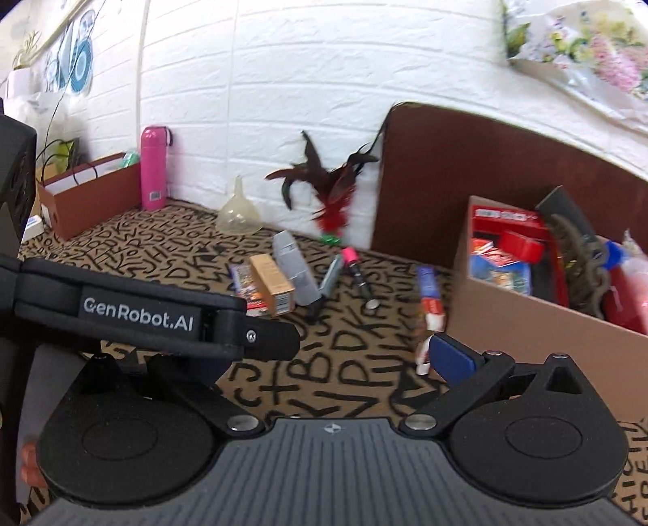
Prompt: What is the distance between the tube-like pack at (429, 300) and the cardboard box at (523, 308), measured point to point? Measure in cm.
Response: I get 10.0 cm.

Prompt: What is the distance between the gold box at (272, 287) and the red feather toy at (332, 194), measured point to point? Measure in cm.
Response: I get 13.9 cm.

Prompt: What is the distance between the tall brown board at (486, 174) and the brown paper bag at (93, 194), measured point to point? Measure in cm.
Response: I get 74.9 cm.

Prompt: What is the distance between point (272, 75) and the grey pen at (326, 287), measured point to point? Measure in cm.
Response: I get 39.8 cm.

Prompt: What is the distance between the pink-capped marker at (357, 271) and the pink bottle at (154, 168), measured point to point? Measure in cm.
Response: I get 52.4 cm.

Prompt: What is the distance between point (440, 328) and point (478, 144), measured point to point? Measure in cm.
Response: I get 29.2 cm.

